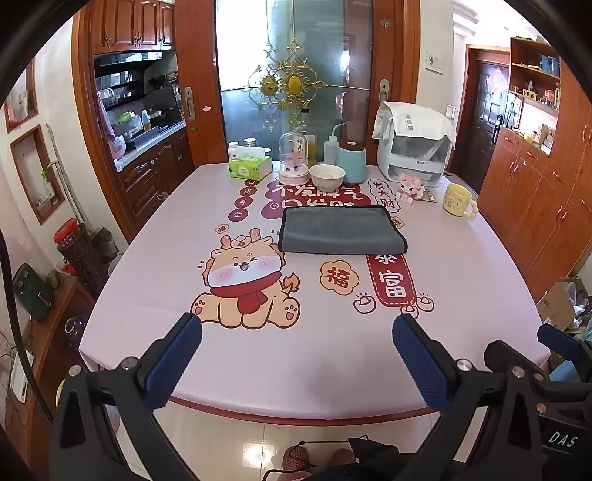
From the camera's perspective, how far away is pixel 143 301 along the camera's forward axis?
1.326 ft

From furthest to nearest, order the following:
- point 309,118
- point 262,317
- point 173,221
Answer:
point 309,118
point 173,221
point 262,317

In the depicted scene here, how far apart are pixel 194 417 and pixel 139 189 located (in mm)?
1511

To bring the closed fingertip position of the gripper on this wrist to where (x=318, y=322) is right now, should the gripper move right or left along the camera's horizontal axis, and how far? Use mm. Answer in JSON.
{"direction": "right", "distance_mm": 42}

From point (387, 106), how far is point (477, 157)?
2.89m

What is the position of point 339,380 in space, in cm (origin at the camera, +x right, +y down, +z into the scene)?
(6.9, 20.0, 30.5)

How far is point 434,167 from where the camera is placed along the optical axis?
0.69m

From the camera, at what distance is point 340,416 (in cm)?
26.8

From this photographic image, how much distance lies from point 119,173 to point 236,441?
64.54 inches

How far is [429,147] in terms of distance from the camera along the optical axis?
2.132 ft

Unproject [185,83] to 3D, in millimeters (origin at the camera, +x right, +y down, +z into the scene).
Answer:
(-464, -708, 689)

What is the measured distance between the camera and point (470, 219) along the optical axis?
60.7cm

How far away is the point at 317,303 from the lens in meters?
0.41

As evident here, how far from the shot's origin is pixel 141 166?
1.32 m

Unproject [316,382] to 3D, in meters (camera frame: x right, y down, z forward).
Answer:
(0.033, 0.201, 0.304)

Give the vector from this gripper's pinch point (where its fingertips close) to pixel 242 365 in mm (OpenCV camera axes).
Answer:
(-83, 148, 194)

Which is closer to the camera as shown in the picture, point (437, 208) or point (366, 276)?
point (366, 276)

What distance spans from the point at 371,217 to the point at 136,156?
1593 mm

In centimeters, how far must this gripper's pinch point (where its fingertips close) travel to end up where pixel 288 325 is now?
26.5

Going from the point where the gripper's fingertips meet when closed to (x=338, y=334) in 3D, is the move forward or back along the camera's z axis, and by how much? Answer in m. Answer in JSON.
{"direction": "forward", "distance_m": 0.232}

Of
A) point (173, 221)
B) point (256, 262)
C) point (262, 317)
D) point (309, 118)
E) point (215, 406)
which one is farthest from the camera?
point (309, 118)

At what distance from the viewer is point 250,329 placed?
0.37 metres

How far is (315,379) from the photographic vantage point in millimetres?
308

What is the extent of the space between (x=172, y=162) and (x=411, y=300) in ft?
6.83

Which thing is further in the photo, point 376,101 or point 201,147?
point 201,147

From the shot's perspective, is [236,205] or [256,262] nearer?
[256,262]

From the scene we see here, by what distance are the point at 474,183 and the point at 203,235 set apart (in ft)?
11.38
